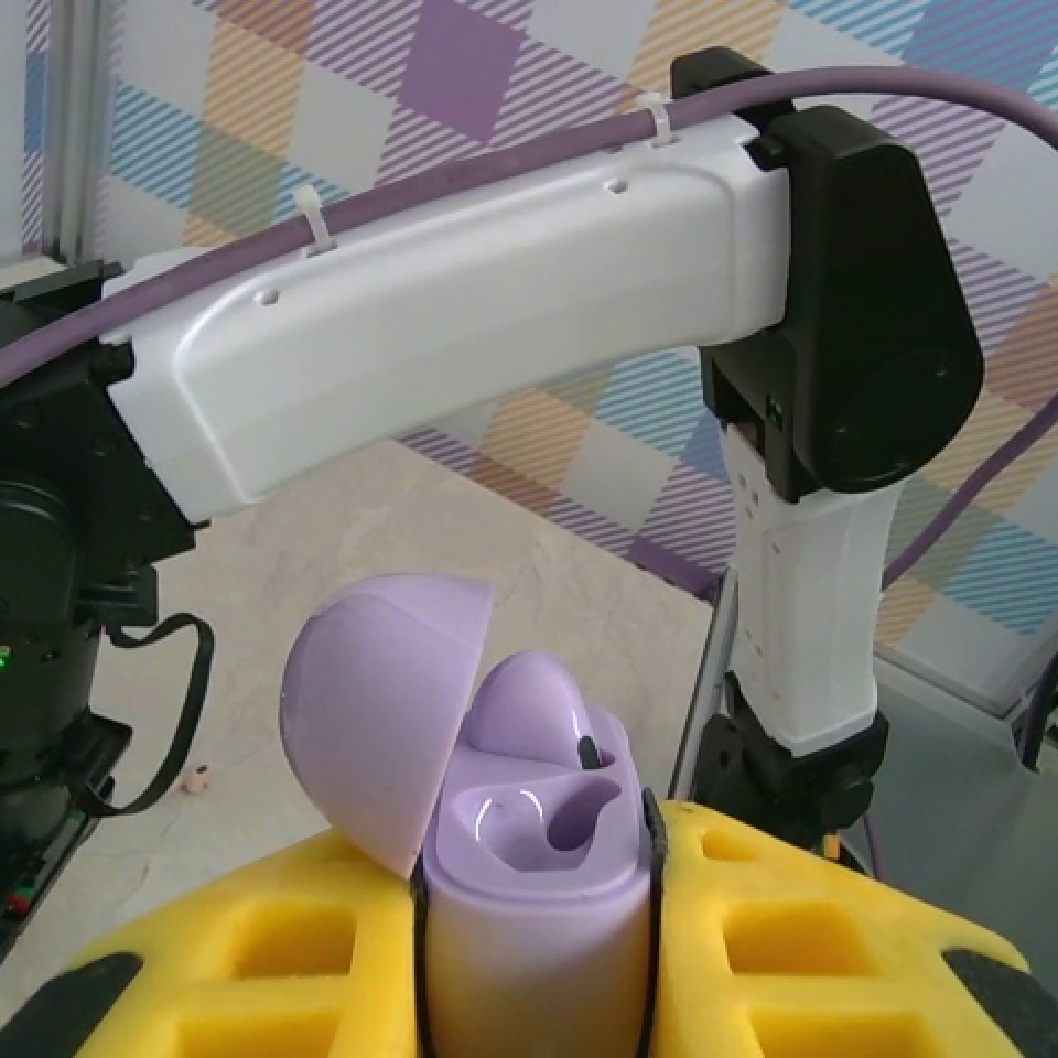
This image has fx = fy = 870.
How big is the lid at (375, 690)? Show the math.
Real size ≈ 2.3 cm
Edge pixels: (330, 821), (415, 575)
Size in pixels = sqrt((415 - 330)^2 + (821 - 575)^2) = 260 px
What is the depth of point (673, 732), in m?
0.619
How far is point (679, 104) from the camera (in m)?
0.238
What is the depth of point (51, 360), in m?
0.206
